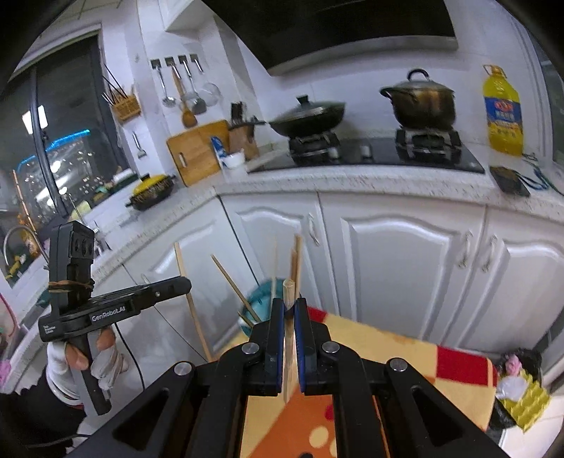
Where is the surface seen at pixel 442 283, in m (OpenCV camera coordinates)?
(0.452, 0.095, 0.494)

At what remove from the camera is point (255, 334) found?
91 millimetres

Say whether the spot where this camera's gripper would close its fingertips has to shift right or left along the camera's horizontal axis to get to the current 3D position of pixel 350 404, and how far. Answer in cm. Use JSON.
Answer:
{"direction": "right", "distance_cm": 1.9}

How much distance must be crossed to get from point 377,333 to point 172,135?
1177 millimetres

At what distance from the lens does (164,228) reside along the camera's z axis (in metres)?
0.666

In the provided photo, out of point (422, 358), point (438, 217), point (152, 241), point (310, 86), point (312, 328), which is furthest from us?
point (310, 86)

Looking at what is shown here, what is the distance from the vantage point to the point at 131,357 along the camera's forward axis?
604 millimetres

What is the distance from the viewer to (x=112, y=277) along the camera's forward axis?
1.795 ft

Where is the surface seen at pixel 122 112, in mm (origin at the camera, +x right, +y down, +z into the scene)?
(-884, -754, 754)

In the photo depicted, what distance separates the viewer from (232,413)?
49 millimetres

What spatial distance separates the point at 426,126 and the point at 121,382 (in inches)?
55.11

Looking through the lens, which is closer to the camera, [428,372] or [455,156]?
[428,372]

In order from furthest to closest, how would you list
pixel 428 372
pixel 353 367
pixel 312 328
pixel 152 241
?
pixel 152 241, pixel 428 372, pixel 312 328, pixel 353 367

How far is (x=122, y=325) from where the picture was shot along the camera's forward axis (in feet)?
1.920

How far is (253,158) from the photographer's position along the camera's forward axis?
1088mm

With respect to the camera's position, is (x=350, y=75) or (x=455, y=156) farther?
(x=350, y=75)

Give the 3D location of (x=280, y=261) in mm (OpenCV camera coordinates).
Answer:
(-15, 46, 882)

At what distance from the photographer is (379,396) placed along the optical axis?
62 mm

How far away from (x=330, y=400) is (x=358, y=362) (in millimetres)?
345

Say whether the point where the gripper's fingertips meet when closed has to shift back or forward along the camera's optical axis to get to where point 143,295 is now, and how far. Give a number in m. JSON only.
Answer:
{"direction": "forward", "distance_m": 0.040}

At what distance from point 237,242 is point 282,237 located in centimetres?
28.1

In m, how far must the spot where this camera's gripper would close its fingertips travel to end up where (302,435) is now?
0.319

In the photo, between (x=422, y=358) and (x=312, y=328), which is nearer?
(x=312, y=328)

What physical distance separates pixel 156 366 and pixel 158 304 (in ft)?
0.957

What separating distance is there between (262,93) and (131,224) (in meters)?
0.994

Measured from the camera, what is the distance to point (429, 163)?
1.358 feet

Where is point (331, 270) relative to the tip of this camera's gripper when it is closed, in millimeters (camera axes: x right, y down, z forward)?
(163, 34, 609)
